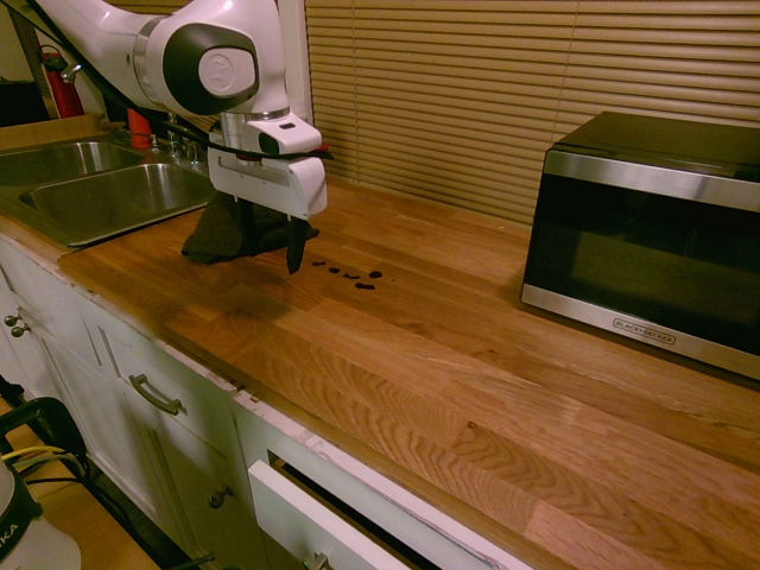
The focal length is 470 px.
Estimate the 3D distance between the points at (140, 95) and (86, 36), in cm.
7.2
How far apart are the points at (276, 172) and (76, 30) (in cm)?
23.8
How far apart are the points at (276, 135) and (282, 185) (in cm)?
6.6
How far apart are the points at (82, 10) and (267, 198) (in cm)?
26.4
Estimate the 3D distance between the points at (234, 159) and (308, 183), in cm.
13.5
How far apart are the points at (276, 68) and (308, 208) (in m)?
0.163
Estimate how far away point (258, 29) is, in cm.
51.2
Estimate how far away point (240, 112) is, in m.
0.556
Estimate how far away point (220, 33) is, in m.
0.462
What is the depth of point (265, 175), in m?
0.604
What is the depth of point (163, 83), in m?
0.458
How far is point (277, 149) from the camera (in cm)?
54.5
